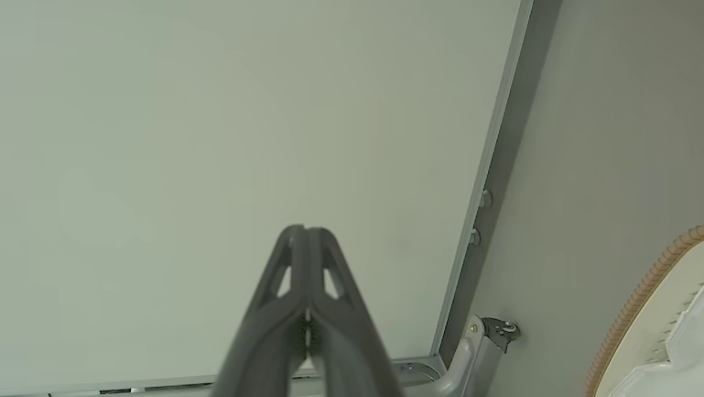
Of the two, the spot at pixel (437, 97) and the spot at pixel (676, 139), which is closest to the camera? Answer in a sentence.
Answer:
The spot at pixel (676, 139) is closest.
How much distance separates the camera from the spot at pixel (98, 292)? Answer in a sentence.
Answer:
I'd estimate 77.1 cm.
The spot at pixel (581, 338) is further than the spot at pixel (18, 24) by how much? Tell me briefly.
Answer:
15.9 cm.
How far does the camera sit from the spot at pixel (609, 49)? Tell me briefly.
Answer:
Looks like 63.9 cm.
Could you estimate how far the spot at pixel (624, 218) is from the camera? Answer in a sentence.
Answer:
It's 62.4 cm away.
